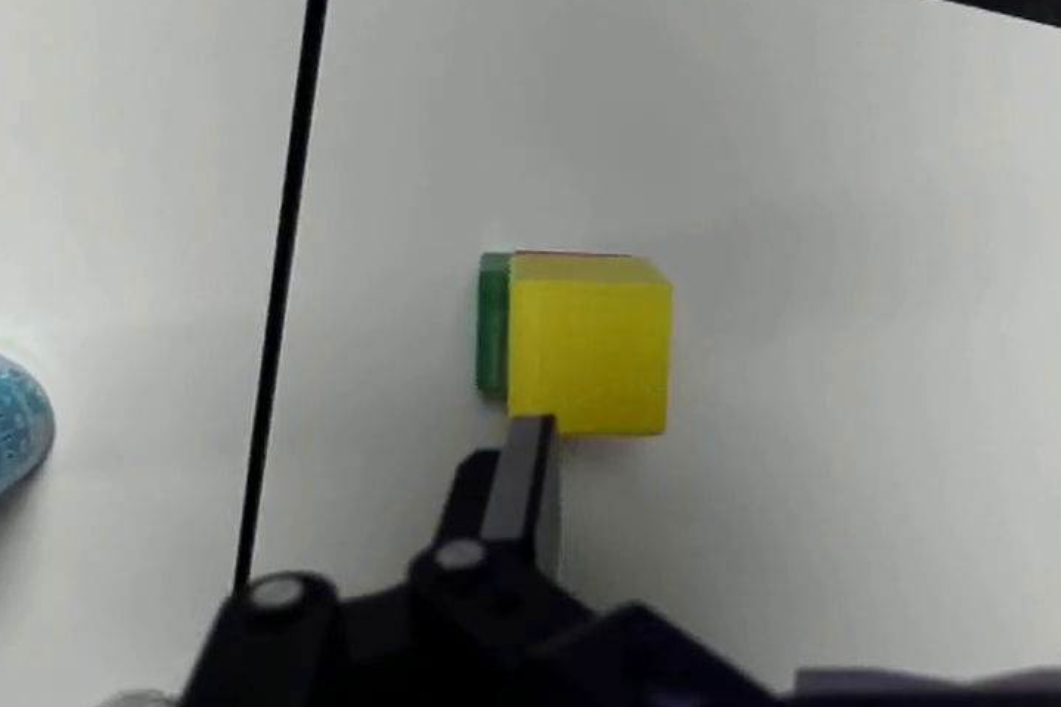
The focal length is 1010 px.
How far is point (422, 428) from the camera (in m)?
0.465
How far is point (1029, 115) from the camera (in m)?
0.464
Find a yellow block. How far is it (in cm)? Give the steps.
Pixel: (588, 344)
Edges: (508, 342), (669, 347)
Size in the image = √((669 - 508)² + (347 - 342)²) = 161 px
Real size ≈ 4.9 cm
Distance from the camera = focal length × real size / size in the image = 1010 × 4.9 / 161 = 30.7 cm
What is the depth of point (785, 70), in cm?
44.8
